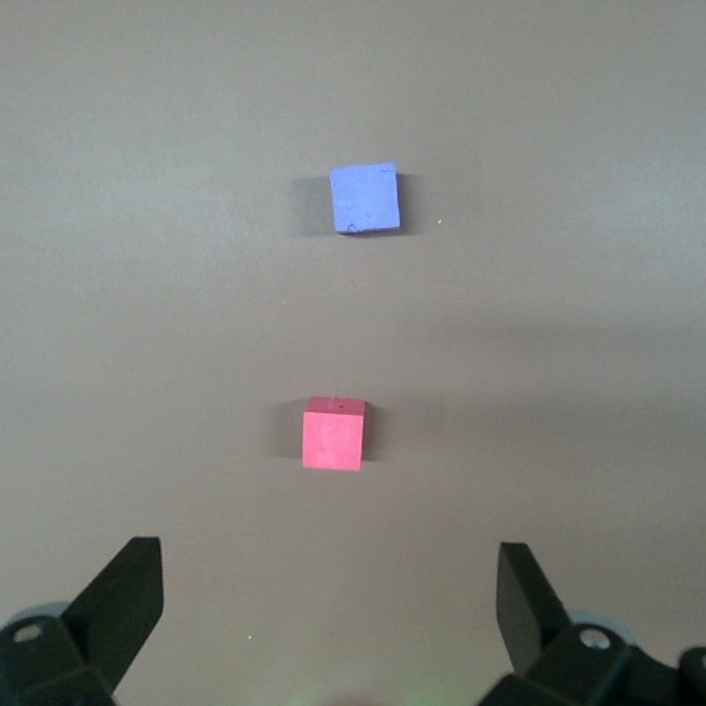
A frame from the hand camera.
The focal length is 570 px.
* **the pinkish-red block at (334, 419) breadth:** 5.9 centimeters
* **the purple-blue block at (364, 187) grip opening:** 6.2 centimeters
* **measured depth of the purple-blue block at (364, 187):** 53.1 centimeters
